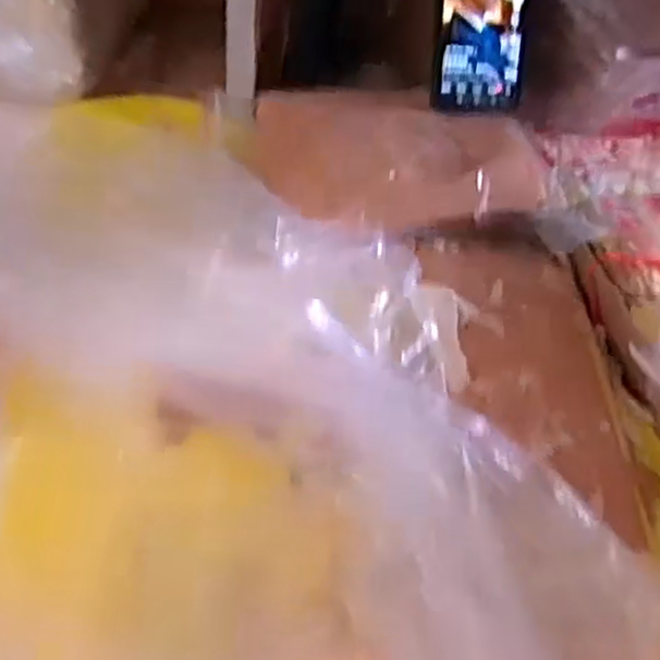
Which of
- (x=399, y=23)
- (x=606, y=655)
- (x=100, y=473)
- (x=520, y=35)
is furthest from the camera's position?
(x=399, y=23)

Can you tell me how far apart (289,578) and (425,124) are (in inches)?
15.70

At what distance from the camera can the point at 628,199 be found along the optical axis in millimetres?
648

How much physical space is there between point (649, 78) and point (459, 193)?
18.1 centimetres

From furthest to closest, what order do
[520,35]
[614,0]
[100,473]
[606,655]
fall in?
[520,35]
[614,0]
[100,473]
[606,655]

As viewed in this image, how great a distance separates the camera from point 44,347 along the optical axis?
501 millimetres

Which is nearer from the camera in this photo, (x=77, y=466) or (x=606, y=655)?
(x=606, y=655)

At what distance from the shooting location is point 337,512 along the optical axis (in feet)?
1.537

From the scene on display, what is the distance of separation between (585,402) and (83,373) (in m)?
0.314

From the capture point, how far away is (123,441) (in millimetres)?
483

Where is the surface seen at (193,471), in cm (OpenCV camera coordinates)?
(-7.7, 8.0, 47.8)

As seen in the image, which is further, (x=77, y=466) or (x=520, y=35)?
(x=520, y=35)

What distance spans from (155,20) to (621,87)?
0.461m

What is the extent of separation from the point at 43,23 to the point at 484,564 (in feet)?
1.717

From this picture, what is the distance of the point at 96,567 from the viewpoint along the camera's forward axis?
44.1 centimetres

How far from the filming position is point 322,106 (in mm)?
717

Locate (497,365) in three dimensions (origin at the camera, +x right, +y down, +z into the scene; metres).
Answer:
(0.110, 0.023, 0.547)

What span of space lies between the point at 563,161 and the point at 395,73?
264 millimetres

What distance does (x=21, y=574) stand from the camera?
43.6 cm

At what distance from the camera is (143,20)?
2.733 feet

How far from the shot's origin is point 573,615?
0.422 m

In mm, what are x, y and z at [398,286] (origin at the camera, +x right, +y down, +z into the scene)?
(47, -30, 578)

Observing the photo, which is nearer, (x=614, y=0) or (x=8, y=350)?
(x=8, y=350)
